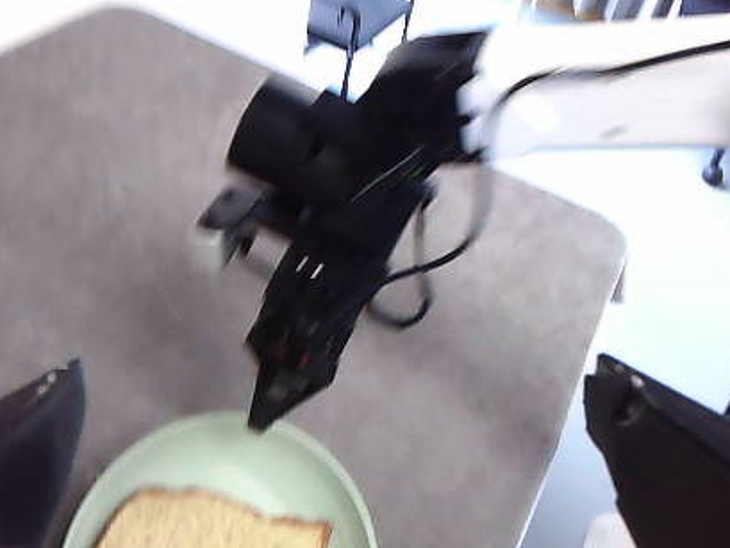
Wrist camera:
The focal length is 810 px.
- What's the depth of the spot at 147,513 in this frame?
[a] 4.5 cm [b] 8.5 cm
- b
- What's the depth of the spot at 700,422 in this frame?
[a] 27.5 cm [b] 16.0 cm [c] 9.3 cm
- c
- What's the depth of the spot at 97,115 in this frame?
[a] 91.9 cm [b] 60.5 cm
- a
